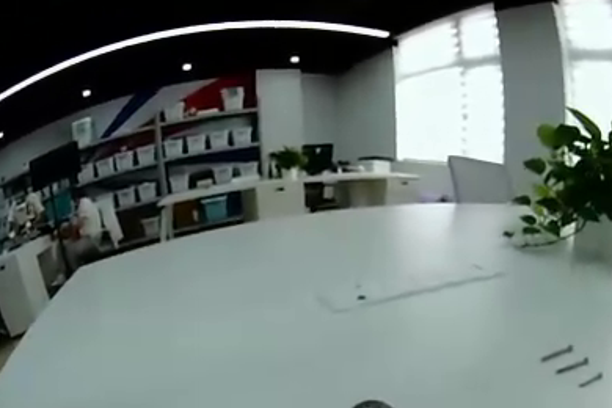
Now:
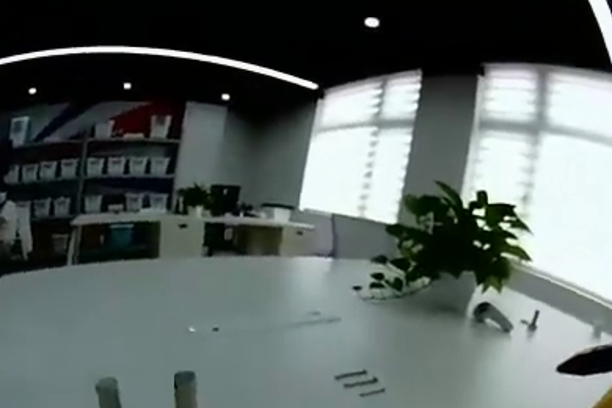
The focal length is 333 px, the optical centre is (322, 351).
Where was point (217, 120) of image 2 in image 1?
[292, 82]
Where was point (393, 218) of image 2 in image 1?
[500, 158]
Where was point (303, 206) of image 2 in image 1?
[401, 156]
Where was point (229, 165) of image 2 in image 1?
[316, 125]
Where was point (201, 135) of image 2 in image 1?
[279, 100]
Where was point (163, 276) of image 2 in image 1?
[273, 240]
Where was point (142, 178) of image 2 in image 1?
[226, 150]
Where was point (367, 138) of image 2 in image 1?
[457, 79]
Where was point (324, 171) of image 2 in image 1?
[417, 119]
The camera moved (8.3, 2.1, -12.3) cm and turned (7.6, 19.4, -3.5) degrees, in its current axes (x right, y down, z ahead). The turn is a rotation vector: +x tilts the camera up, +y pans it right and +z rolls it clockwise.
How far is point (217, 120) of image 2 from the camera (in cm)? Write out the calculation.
In image 1: (292, 82)
Lens distortion: too large to triangulate
Depth ≈ 427.6 cm
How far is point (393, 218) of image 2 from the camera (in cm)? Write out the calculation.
In image 1: (500, 158)
Lens distortion: too large to triangulate
Depth ≈ 309.5 cm
